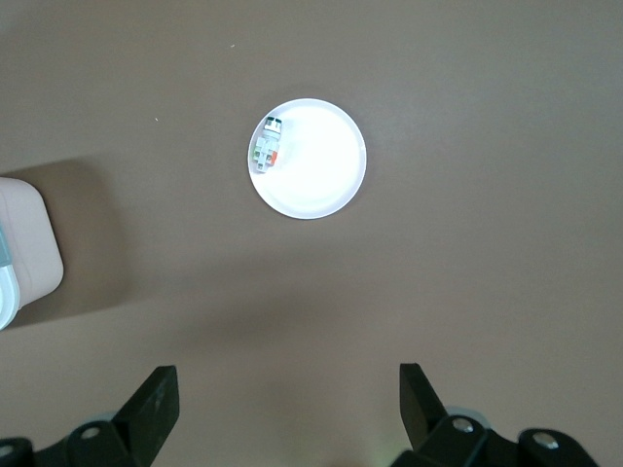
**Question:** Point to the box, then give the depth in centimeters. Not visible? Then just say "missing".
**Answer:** (24, 243), 54.6 centimeters

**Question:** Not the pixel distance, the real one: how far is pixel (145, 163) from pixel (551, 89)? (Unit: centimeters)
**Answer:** 65.4 centimeters

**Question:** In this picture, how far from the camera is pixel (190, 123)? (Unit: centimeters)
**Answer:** 60.2 centimeters

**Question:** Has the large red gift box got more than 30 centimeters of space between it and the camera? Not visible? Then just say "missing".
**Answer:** missing

